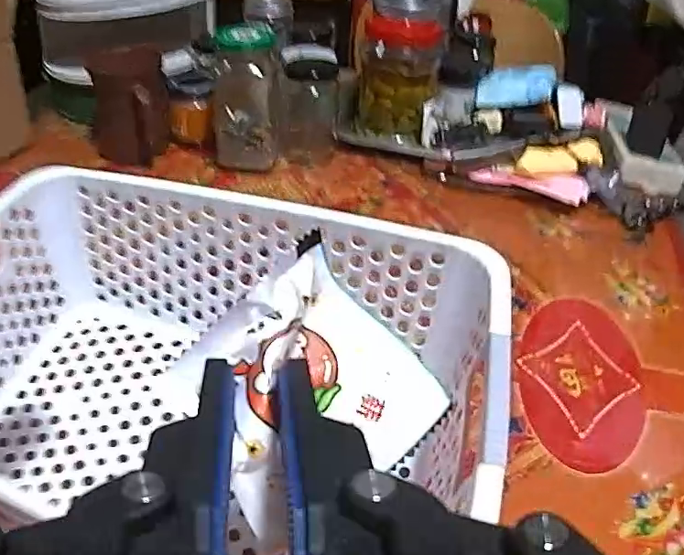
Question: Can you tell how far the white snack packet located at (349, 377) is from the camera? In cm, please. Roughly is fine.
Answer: Approx. 15 cm

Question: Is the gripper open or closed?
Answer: Slightly open

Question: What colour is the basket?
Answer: The basket is white.

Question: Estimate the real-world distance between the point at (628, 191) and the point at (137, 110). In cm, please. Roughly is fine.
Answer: Approx. 55 cm

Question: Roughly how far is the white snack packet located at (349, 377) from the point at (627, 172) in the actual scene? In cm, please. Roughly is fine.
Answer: Approx. 60 cm

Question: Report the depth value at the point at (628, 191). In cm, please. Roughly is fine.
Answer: Approx. 58 cm

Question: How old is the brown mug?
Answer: Can't tell from the photo

